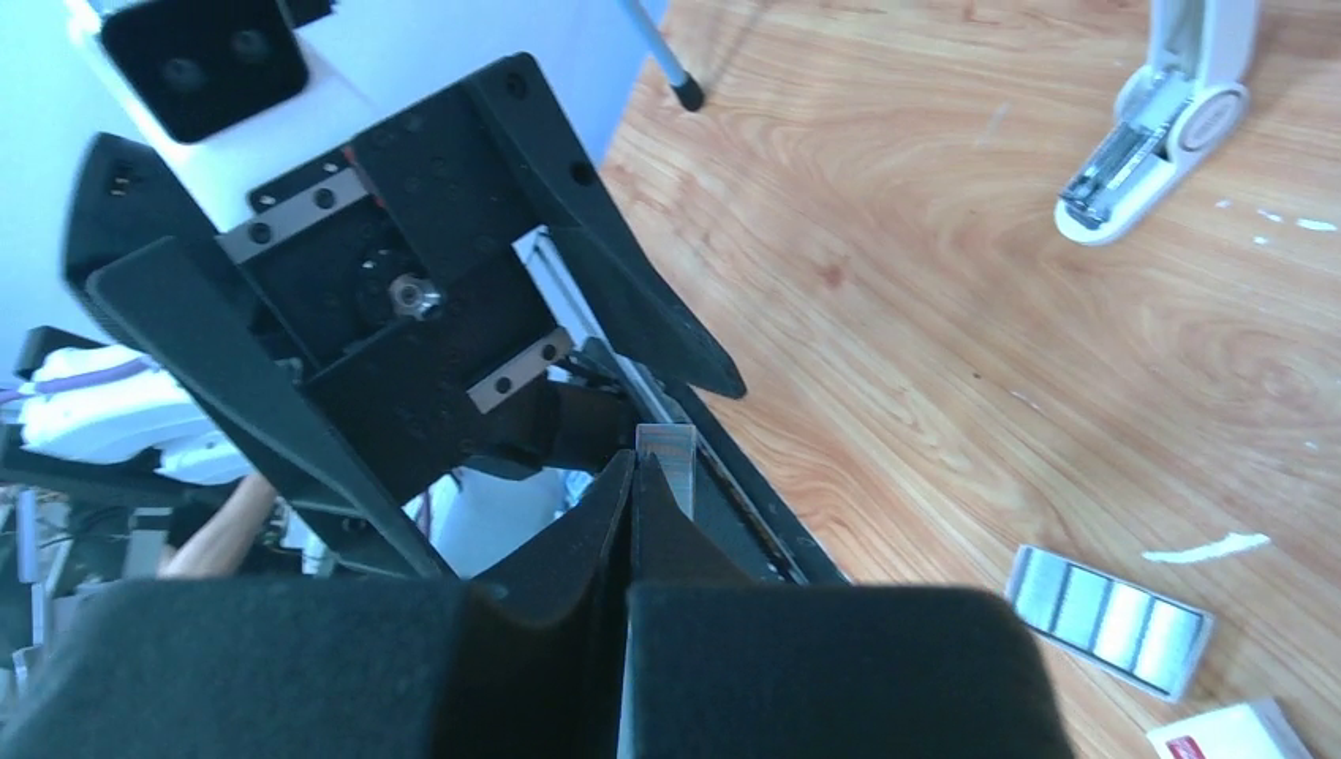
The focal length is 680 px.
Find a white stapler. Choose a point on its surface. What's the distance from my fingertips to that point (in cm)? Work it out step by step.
Where the fingertips would meet: pixel (636, 465), depth ≈ 14.9 cm
White stapler: pixel (1180, 106), depth ≈ 22.4 cm
Forward = object depth − fingertip depth = 22.4 − 14.9 = 7.5 cm
Right of the fingertips ≈ 17.8 cm
Down from the fingertips ≈ -10.9 cm
Straight-line distance = √(forward² + right² + down²) = √(7.5² + 17.8² + (-10.9)²) = 22.2 cm
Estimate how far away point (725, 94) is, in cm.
49.6
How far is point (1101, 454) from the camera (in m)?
0.25
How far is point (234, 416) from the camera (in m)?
0.16
